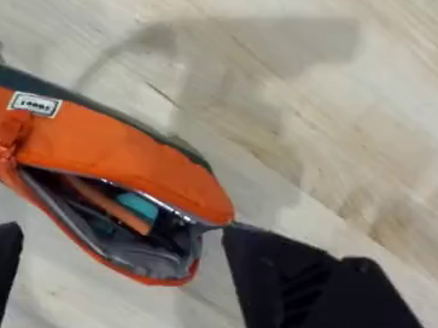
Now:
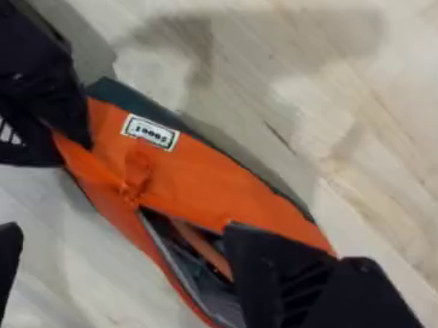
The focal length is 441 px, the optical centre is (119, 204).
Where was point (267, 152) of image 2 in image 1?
[154, 109]
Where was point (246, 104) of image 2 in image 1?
[126, 68]
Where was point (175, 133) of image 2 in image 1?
[58, 101]
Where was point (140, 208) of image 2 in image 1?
[20, 166]
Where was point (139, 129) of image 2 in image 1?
[24, 103]
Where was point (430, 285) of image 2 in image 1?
[328, 208]
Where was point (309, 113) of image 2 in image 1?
[183, 68]
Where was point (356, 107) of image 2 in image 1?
[223, 55]
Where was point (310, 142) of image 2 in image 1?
[190, 94]
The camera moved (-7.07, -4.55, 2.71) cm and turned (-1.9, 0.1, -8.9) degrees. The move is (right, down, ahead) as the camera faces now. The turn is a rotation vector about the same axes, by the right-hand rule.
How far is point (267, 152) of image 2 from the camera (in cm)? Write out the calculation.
In image 1: (154, 109)
Lens distortion: small
With the camera's turn undone = (154, 109) rotated by (1.9, -0.1, 8.9) degrees = (169, 100)
Disparity in x = 169 - 267 = -98 px
Pixels from centre = 169 - 119 = 50 px
Depth = (focal length * move right - pixels from centre * move ahead) / disparity = (441 * (-7.07) - 50 * 2.71) / (-98) = (-3117.87 - 135.5) / (-98) = -3253.37 / (-98) = 33.2 cm
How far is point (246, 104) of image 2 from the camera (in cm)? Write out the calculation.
In image 1: (126, 68)
Lens distortion: small
With the camera's turn undone = (126, 68) rotated by (1.9, -0.1, 8.9) degrees = (148, 55)
Disparity in x = 148 - 246 = -98 px
Pixels from centre = 148 - 119 = 29 px
Depth = (focal length * move right - pixels from centre * move ahead) / disparity = (441 * (-7.07) - 29 * 2.71) / (-98) = (-3117.87 - 78.59) / (-98) = -3196.46 / (-98) = 32.6 cm
